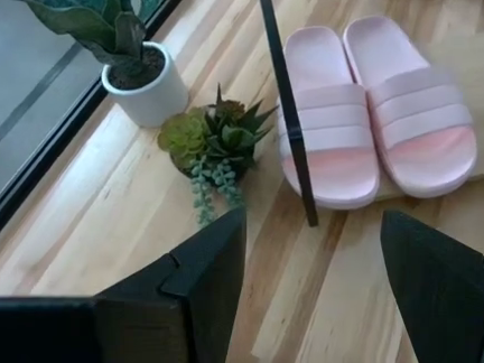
How far away is the pink slide near (x=421, y=117) from the hand's fingertips, in centimetres? Leave out the unit. 28.9
